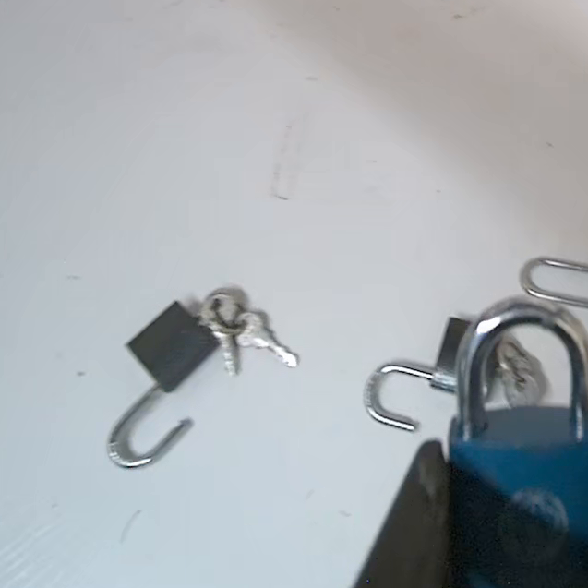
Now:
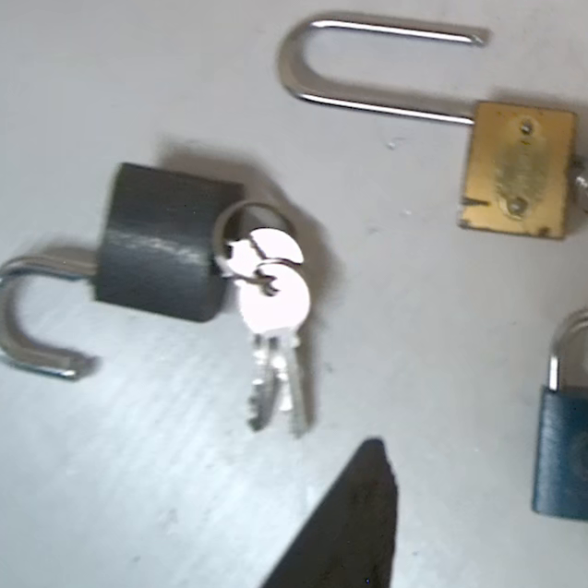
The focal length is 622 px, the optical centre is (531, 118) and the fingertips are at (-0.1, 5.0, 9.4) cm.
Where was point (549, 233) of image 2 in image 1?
out of view
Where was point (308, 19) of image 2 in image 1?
[533, 260]
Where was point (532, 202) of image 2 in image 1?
out of view
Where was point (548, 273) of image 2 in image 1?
out of view
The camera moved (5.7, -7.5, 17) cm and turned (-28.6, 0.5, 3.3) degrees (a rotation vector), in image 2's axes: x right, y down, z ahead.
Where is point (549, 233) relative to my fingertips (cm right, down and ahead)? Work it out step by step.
Same point in image 1: out of view, so can't triangulate
Depth ≈ 14.7 cm
Right of the camera ≈ 0.4 cm
Down from the camera ≈ 2.5 cm
From the fingertips = (right, down, depth) − fingertips = (0.4, 2.5, 14.7) − (-0.1, 5.0, 9.4) = (0.5, -2.5, 5.3) cm
Would the fingertips close on that exact spot? no
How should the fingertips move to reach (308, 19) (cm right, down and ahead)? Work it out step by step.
Same point in image 1: (533, 260)
Lens distortion: small
With the camera's turn undone = (533, 260) rotated by (28.6, -0.5, -3.3) degrees = (527, -57)
Parallax in x = 527 − 308 = 219 px
Pixels from centre = 527 − 531 = -4 px
Depth = (focal length × move right − pixels from centre × move ahead) ÷ parallax = (622 × 5.7 − (-4) × 17) ÷ 219 = (3545.4 − (-68)) ÷ 219 = 3613.4 ÷ 219 = 16.5 cm
Right of the camera = (x − centre x) × depth ÷ focal length = (308 − 531) × 16.5 ÷ 622 = -5.9 cm
Down from the camera = (y − centre y) × depth ÷ focal length = (19 − 118) × 16.5 ÷ 622 = -2.6 cm
From the fingertips = (right, down, depth) − fingertips = (-5.9, -2.6, 16.5) − (-0.1, 5.0, 9.4) = (-5.8, -7.6, 7.1) cm
Would the fingertips close on that exact spot? no
